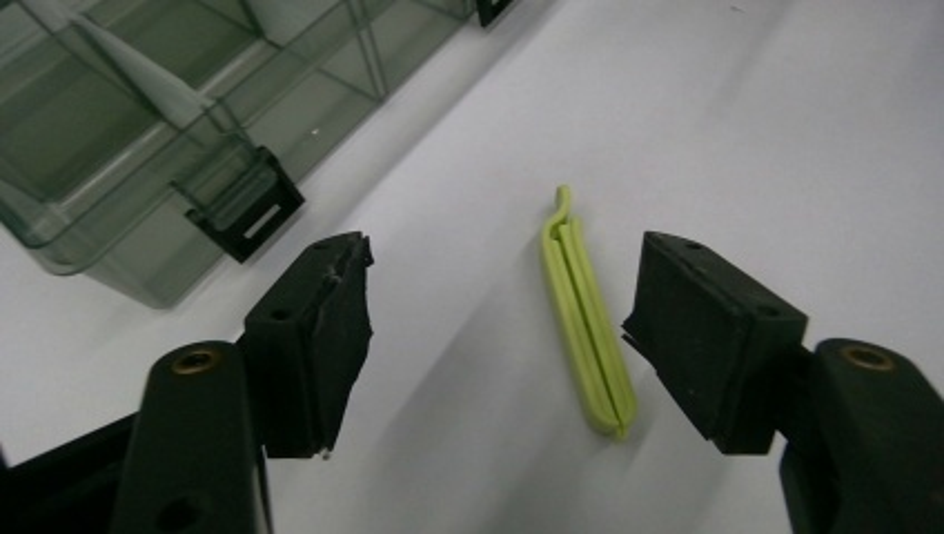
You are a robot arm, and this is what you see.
the clip span = 5.8 centimetres
the clip distance from viewpoint = 11.7 centimetres
width of the clip in scene = 1.3 centimetres
